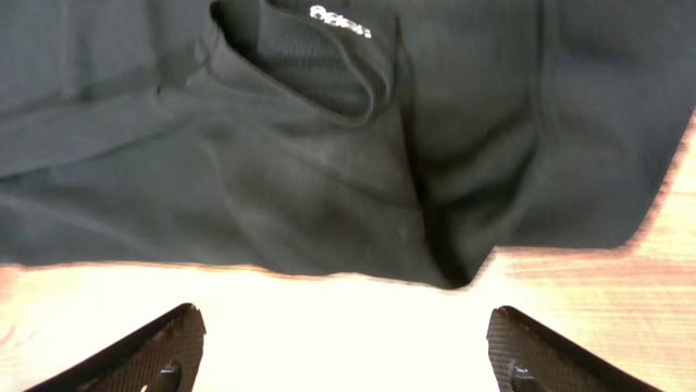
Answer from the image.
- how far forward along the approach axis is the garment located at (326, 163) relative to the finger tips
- approximately 11.2 cm
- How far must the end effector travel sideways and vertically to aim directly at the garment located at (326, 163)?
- 1.1 cm to the left, then 0.6 cm up
